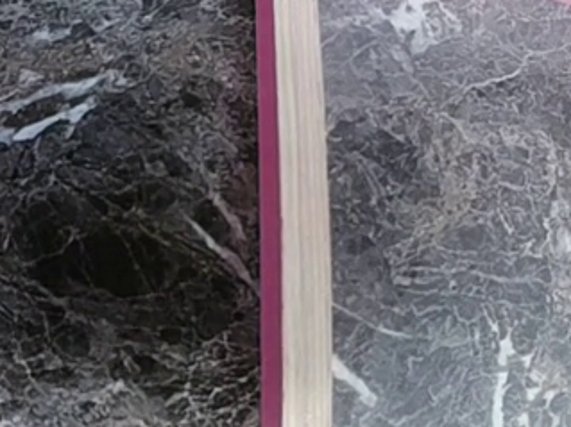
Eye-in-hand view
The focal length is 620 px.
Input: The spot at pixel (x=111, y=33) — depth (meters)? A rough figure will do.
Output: Maybe 0.18 m.
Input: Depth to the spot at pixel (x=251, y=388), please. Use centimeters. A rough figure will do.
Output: Roughly 18 cm.
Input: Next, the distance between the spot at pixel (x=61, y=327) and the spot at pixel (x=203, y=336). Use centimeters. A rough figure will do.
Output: Roughly 4 cm in a straight line.
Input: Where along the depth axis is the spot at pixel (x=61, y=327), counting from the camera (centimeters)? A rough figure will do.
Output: Estimated at 17 cm.
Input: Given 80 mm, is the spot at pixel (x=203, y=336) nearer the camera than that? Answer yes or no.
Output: no
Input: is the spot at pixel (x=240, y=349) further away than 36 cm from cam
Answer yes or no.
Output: no
